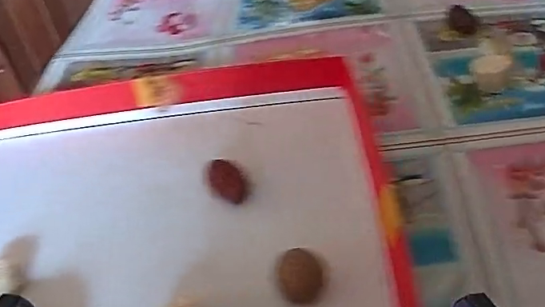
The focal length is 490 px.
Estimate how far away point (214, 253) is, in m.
0.229
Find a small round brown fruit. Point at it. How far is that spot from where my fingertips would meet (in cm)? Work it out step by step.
Where the fingertips would meet: at (240, 288), depth ~ 13.1 cm
Small round brown fruit: at (301, 273), depth ~ 19.2 cm
Forward = object depth - fingertip depth = 19.2 - 13.1 = 6.1 cm
Right of the fingertips ~ 2.4 cm
Down from the fingertips ~ 1.0 cm
Straight-line distance = sqrt(forward**2 + right**2 + down**2) = sqrt(6.1**2 + 2.4**2 + 1.0**2) = 6.6 cm
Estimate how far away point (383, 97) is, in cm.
30.0
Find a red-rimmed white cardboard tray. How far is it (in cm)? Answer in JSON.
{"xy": [88, 183], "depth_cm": 28.2}
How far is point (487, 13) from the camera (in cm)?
35.0
